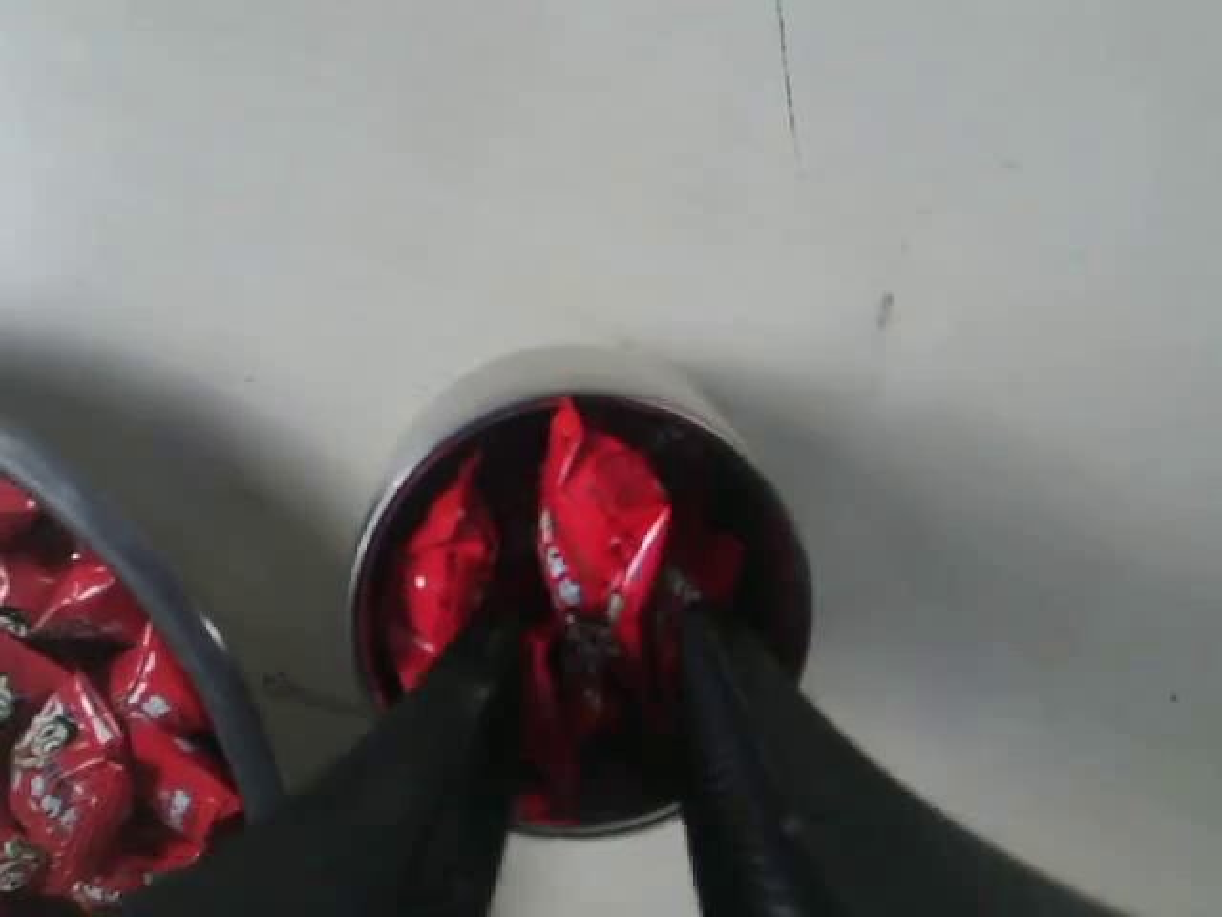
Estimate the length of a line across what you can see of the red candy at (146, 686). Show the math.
Real size ≈ 2.1 cm
Edge pixels: (124, 654), (179, 734)
Size in pixels = √((179 - 124)² + (734 - 654)²) = 97 px
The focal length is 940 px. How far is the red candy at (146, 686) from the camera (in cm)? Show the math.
Depth = focal length · real size / size in pixels = 940 · 2.1 / 97 = 20.4 cm
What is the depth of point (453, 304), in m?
0.203
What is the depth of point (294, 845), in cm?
6.6
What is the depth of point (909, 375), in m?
0.212
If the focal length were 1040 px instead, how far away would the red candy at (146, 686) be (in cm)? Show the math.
Depth = focal length · real size / size in pixels = 1040 · 2.1 / 97 = 22.5 cm
